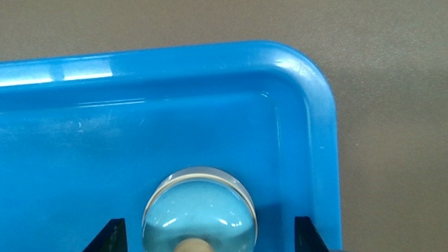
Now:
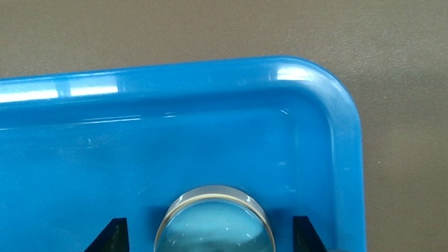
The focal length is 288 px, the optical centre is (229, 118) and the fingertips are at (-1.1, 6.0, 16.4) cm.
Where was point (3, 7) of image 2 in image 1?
out of view
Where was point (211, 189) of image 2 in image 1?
[197, 169]
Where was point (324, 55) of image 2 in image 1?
[304, 42]
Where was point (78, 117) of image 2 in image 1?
[69, 101]
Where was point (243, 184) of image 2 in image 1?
[230, 168]
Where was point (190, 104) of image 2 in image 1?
[176, 88]
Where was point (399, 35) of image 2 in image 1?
[375, 23]
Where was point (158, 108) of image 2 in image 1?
[146, 92]
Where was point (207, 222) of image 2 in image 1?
[192, 199]
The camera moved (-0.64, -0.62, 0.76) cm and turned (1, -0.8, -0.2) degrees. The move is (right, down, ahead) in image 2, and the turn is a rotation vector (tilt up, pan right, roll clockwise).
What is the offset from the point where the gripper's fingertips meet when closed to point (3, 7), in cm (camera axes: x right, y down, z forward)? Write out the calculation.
In image 1: out of view, so can't triangulate
Estimated depth ≈ 15.8 cm
Right of the camera ≈ -12.6 cm
Down from the camera ≈ -6.1 cm
Offset = (right, down, depth) - fingertips = (-12.6, -6.1, 15.8) - (-1.1, 6.0, 16.4) = (-11.5, -12.1, -0.6) cm
If I closed now, would that point be between the fingertips? no
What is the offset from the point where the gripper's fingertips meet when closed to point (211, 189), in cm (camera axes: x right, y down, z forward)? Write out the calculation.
In image 1: (197, 169)
Lens distortion: small
Without the rotation = (197, 169) rotated by (-1, 0.8, 0.2) degrees = (201, 174)
Shift in y = 174 - 189 = -15 px
Pixels from centre = 174 - 118 = 56 px
Depth = (focal length · move down - pixels from centre · move ahead) / shift = (288 · (-0.62) - 56 · 0.76) / (-15) = (-178.56 - 42.56) / (-15) = -221.12 / (-15) = 14.7 cm
Right of the camera = (x - centre x) · depth / focal length = (211 - 229) · 14.7 / 288 = -0.9 cm
Down from the camera = (y - centre y) · depth / focal length = (189 - 118) · 14.7 / 288 = 3.6 cm
Offset = (right, down, depth) - fingertips = (-0.9, 3.6, 14.7) - (-1.1, 6.0, 16.4) = (0.2, -2.4, -1.7) cm
If I closed now, would that point be between the fingertips? no
